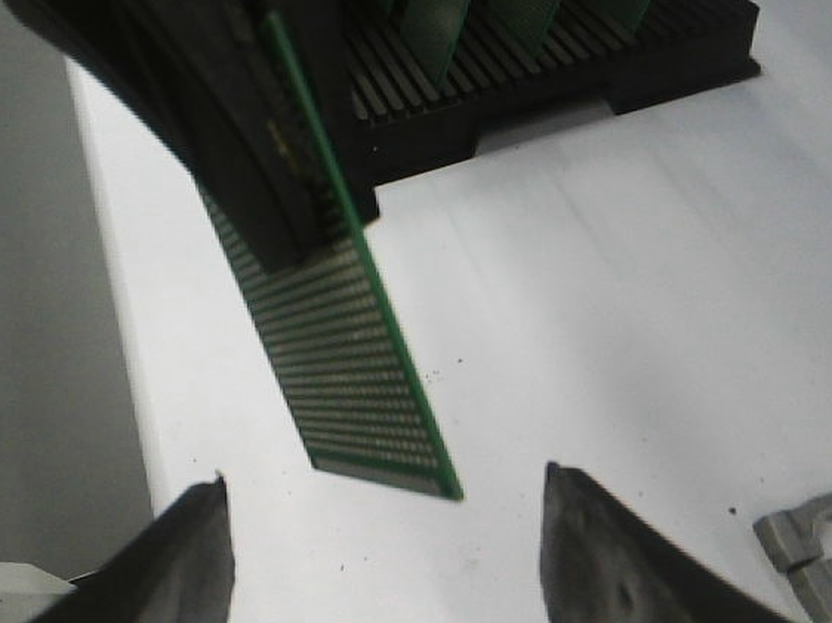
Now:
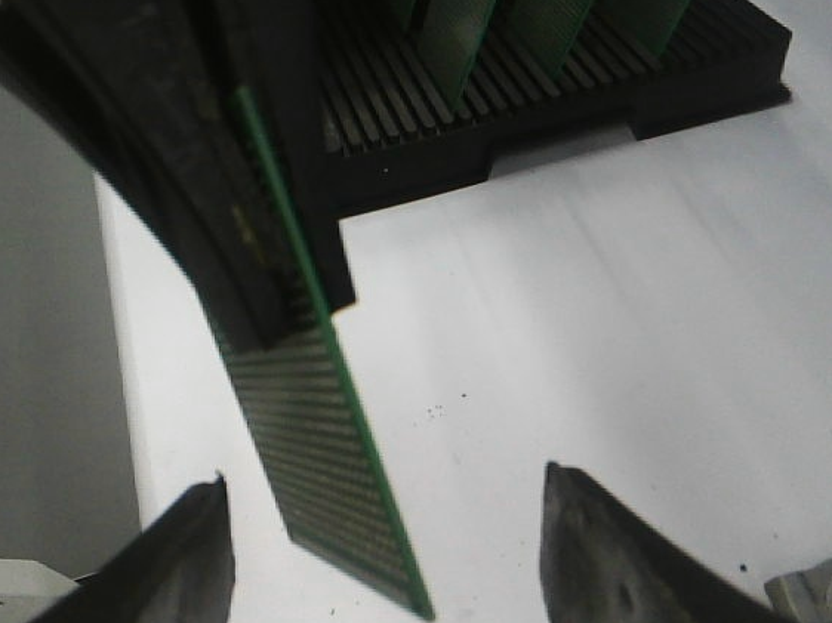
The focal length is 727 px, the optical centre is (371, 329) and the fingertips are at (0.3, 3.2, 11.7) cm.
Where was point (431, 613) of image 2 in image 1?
[458, 492]
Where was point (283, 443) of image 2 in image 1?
[309, 367]
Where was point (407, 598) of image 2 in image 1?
[436, 484]
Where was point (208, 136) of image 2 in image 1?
[243, 56]
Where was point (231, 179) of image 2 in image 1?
[266, 96]
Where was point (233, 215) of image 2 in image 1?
[268, 130]
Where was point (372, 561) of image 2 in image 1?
[402, 460]
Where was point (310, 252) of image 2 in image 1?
[338, 165]
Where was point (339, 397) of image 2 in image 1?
[371, 301]
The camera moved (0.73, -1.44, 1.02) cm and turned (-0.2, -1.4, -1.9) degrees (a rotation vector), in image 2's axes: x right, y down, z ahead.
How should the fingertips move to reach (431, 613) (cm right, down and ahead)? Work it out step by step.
Match in image 1: (458, 492)
Lens distortion: small
Without the rotation = (458, 492) rotated by (0.2, 1.4, 1.9) degrees = (471, 493)
Shift in y = 493 − 613 = -120 px
Pixels from centre = 493 − 329 = 164 px
Depth = (focal length × move down − pixels from centre × move ahead) / shift = (727 × (-1.44) − 164 × 1.02) / (-120) = (-1046.88 − 167.28) / (-120) = -1214.16 / (-120) = 10.1 cm
Right of the camera = (x − centre x) × depth / focal length = (431 − 371) × 10.1 / 727 = 0.8 cm
Down from the camera = (y − centre y) × depth / focal length = (613 − 329) × 10.1 / 727 = 3.9 cm
Offset = (right, down, depth) − fingertips = (0.8, 3.9, 10.1) − (0.3, 3.2, 11.7) = (0.5, 0.7, -1.6) cm
Between the fingers? yes
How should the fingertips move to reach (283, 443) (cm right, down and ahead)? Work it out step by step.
Match in image 1: (309, 367)
Lens distortion: small
Without the rotation = (309, 367) rotated by (0.2, 1.4, 1.9) degrees = (326, 363)
Shift in y = 363 − 443 = -80 px
Pixels from centre = 363 − 329 = 34 px
Depth = (focal length × move down − pixels from centre × move ahead) / shift = (727 × (-1.44) − 34 × 1.02) / (-80) = (-1046.88 − 34.68) / (-80) = -1081.56 / (-80) = 13.5 cm
Right of the camera = (x − centre x) × depth / focal length = (283 − 371) × 13.5 / 727 = -1.6 cm
Down from the camera = (y − centre y) × depth / focal length = (443 − 329) × 13.5 / 727 = 2.1 cm
Offset = (right, down, depth) − fingertips = (-1.6, 2.1, 13.5) − (0.3, 3.2, 11.7) = (-1.9, -1.1, 1.8) cm
Between the fingers? no
